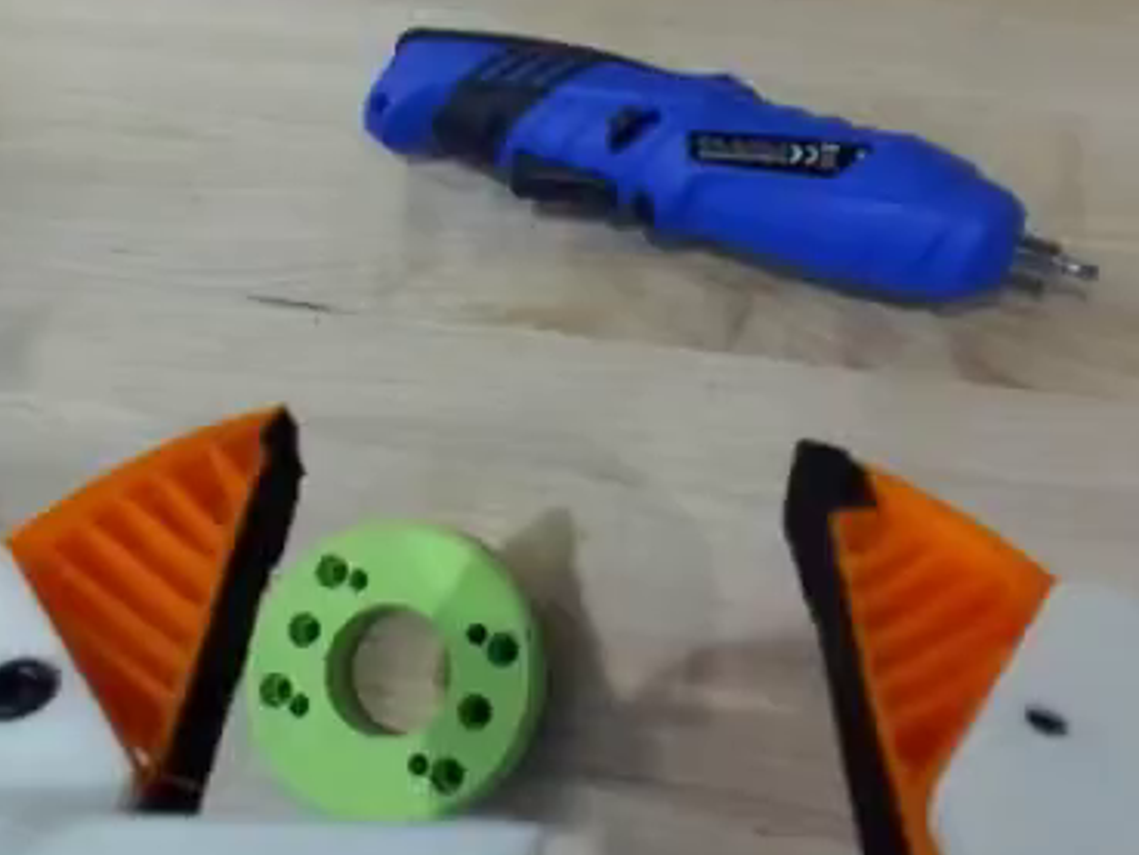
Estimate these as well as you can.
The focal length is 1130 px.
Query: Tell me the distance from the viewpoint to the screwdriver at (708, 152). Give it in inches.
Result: 12.9 inches
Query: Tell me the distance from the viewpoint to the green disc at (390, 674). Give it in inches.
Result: 13.6 inches
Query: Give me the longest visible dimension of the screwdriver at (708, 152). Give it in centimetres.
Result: 22.0 centimetres
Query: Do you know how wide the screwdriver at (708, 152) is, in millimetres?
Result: 47 millimetres
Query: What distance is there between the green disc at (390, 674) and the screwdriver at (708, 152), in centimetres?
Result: 18.2 centimetres
